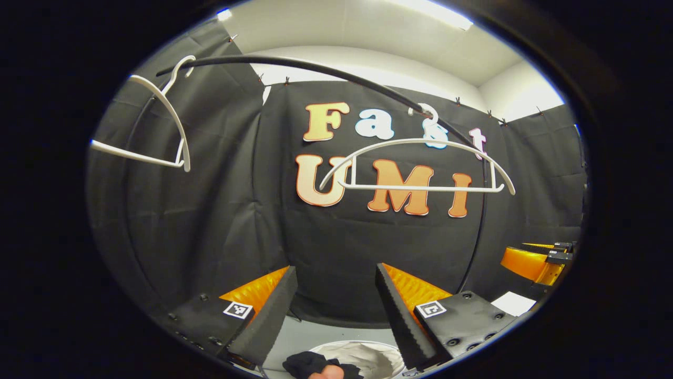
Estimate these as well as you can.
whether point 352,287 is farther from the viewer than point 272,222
nope
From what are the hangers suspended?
A curved-looking black rail.
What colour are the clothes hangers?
The clothes hangers are white.
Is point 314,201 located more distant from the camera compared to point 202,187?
yep
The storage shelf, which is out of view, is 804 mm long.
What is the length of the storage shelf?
804 mm.
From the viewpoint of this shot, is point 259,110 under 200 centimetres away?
yep
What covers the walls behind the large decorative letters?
The walls are covered with black fabric.
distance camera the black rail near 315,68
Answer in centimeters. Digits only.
18.5
